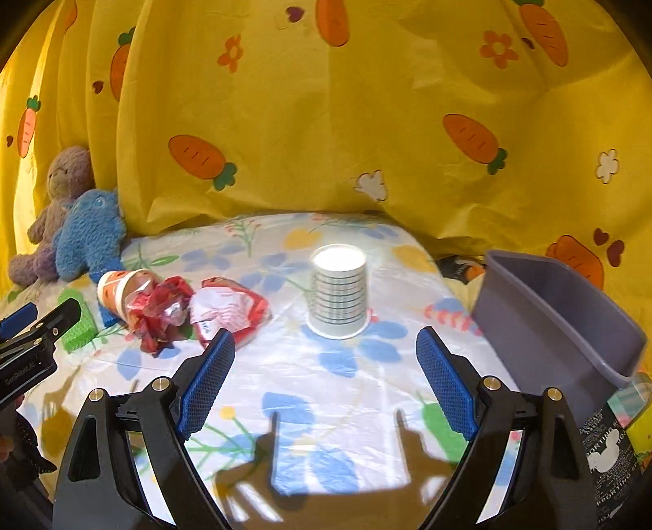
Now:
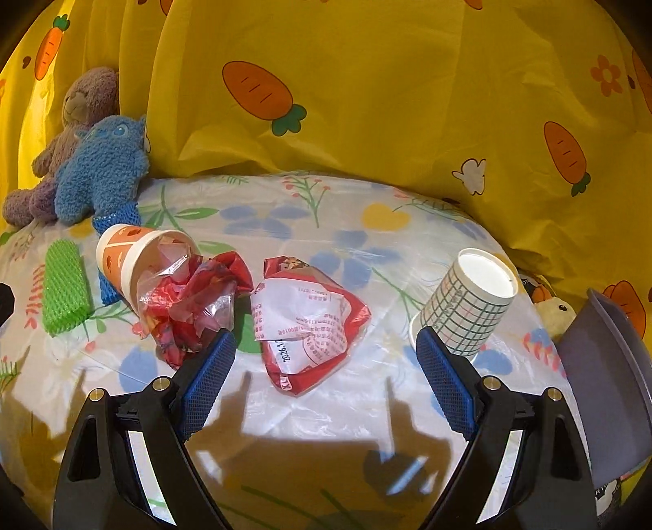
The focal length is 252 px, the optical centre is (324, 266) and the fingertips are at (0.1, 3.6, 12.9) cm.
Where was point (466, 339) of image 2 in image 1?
[334, 309]
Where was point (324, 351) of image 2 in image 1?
[227, 323]
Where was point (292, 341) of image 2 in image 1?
[210, 321]
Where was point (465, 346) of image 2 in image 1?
[336, 315]
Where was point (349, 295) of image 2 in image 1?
[250, 293]
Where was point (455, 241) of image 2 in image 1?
[359, 244]
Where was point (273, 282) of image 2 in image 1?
[202, 290]
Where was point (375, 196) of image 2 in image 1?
[296, 223]
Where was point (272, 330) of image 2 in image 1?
[198, 315]
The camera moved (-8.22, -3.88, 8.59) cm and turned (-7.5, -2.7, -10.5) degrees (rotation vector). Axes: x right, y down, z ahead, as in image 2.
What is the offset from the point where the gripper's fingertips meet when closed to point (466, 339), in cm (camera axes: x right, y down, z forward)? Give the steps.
In image 1: (334, 309)
Lens distortion: too large to triangulate
Depth by eye: about 14.9 cm
Right of the camera: about 9.9 cm
Down from the camera: about 5.0 cm
Offset = (right, down, depth) - fingertips = (9.9, 5.0, 14.9) - (0.1, 3.6, 12.9) = (9.8, 1.4, 2.0) cm
Between the fingers? no
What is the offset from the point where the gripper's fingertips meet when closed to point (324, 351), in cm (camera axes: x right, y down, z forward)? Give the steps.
In image 1: (227, 323)
Lens distortion: too large to triangulate
Depth by eye: about 13.8 cm
Right of the camera = (x - centre x) * depth / focal length = (324 - 324) * 13.8 / 252 = 0.0 cm
Down from the camera = (y - centre y) * depth / focal length = (351 - 266) * 13.8 / 252 = 4.7 cm
Offset = (right, down, depth) - fingertips = (0.0, 4.7, 13.8) - (0.1, 3.6, 12.9) = (-0.1, 1.1, 0.9) cm
Between the fingers? maybe
